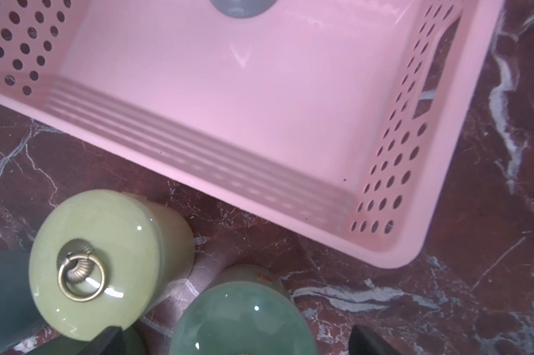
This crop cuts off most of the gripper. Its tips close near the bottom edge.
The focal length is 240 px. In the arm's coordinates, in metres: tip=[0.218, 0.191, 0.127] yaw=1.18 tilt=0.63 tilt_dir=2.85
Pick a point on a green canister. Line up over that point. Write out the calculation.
Green canister: pixel (244, 345)
Spot straight below the gripper: (241, 316)
Error right in the image ≈ 0.002 m
Error up in the image ≈ -0.013 m
Image right, in the arm's axes = (cos(yaw), sin(yaw)) = (cos(1.18), sin(1.18)) = (0.381, 0.925)
Image up, in the arm's axes = (-sin(yaw), cos(yaw)) = (-0.925, 0.381)
Move = error right × image right + error up × image up = 0.002 × (0.381, 0.925) + (-0.013) × (-0.925, 0.381) = (0.013, -0.003) m
Target = tip + move = (0.218, 0.191) + (0.013, -0.003) = (0.231, 0.188) m
Length of the move = √(0.013² + (-0.003)²) = 0.013 m
Lined up to begin with (within 0.02 m)? 0.013 < 0.02, so yes
